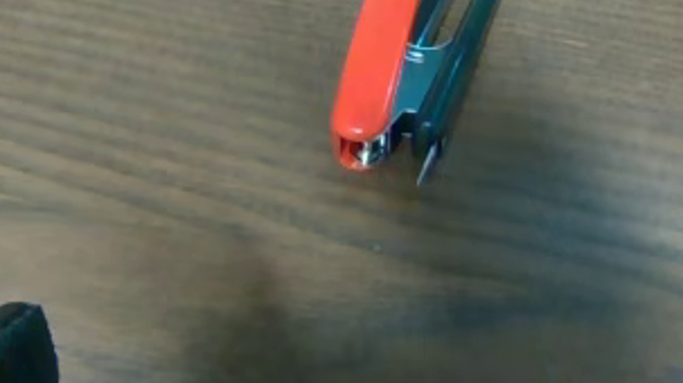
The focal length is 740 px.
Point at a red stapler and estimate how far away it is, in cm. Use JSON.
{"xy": [406, 77], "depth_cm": 19.7}
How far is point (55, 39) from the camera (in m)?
0.23
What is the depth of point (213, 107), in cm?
21.3
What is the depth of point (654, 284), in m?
0.19
